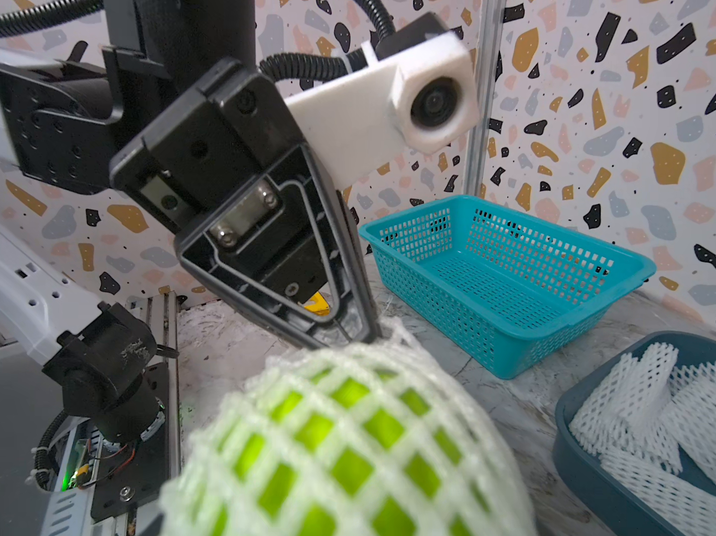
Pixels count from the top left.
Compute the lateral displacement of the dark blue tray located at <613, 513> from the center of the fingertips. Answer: right: 22.3 centimetres
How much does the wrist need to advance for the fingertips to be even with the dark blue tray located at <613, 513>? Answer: 11.8 centimetres
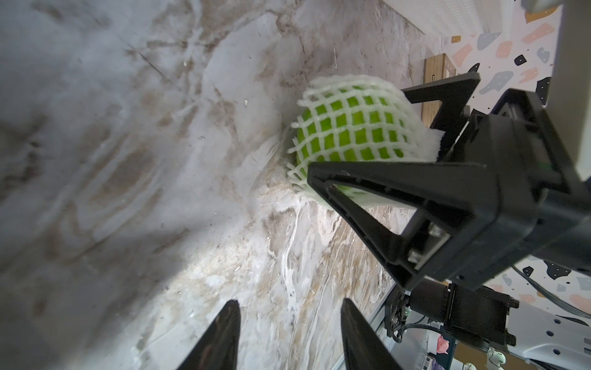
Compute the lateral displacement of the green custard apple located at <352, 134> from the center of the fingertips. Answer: right: 3.6 centimetres
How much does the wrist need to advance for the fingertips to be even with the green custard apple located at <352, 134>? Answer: 6.4 centimetres
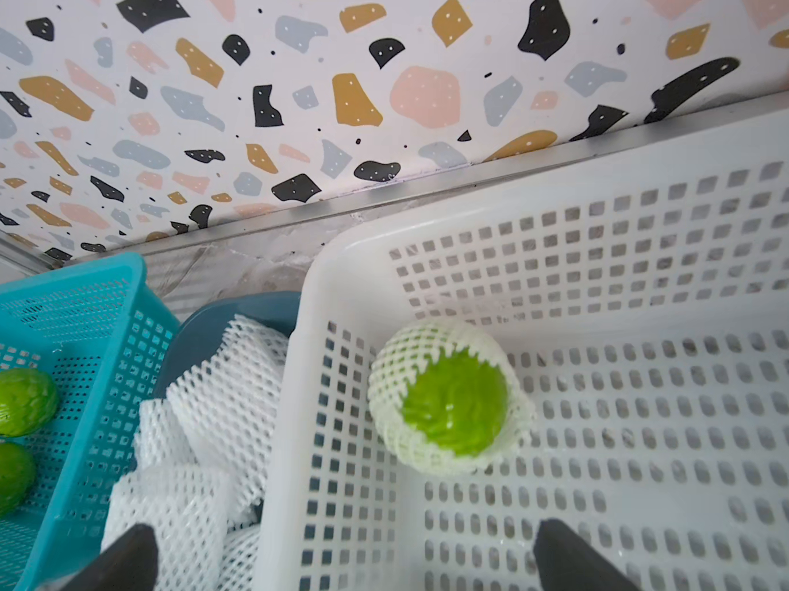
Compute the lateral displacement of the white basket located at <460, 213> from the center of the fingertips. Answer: right: 5.8 centimetres
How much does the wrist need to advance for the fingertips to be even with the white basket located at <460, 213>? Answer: 14.6 centimetres
